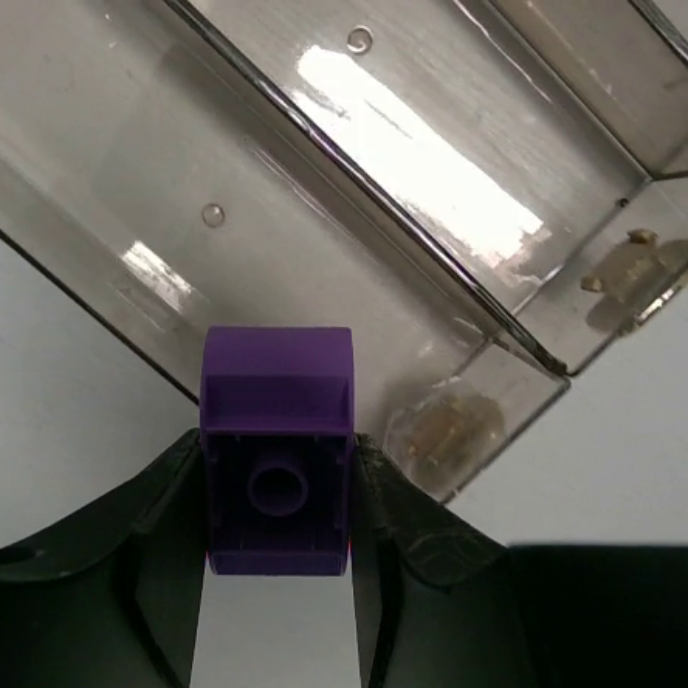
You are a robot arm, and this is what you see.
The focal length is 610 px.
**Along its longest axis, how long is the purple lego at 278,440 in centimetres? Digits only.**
5.7

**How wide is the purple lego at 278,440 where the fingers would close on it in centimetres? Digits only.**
3.2

